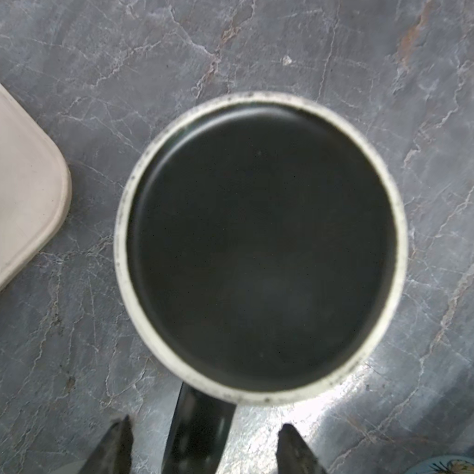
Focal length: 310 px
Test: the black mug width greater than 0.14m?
no
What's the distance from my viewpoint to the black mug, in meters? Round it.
0.09
